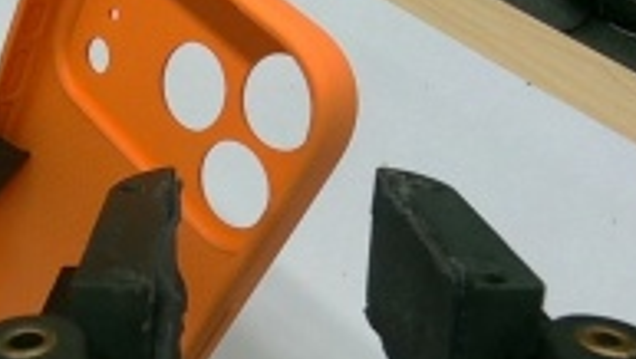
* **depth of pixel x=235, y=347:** 0.27 metres
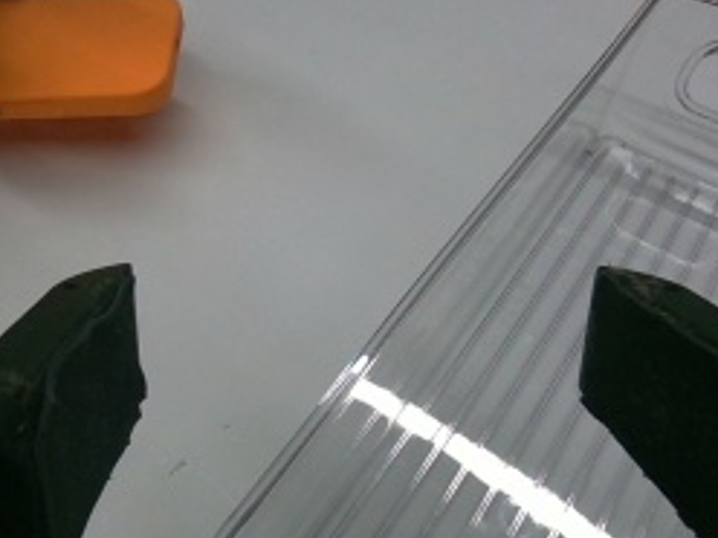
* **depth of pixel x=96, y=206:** 0.25 metres
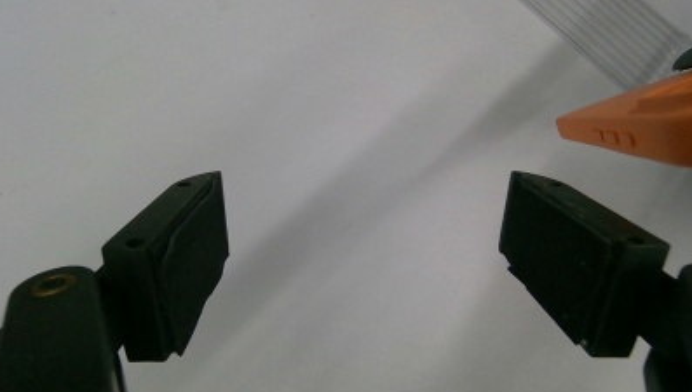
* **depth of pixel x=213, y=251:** 0.09 metres
